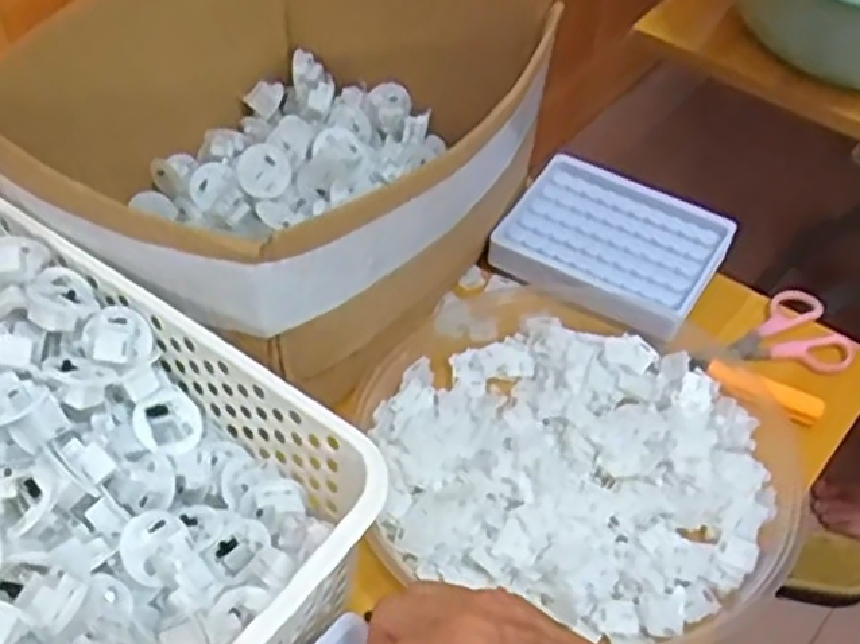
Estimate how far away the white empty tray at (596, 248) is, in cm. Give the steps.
Edge pixels: (516, 202), (705, 287)
Actual size: about 13.4 cm
Size in the image = sqrt((705 - 516)^2 + (287 - 202)^2) = 207 px
Focal length: about 920 px
Depth = focal length * actual size / size in the image = 920 * 13.4 / 207 = 59.6 cm
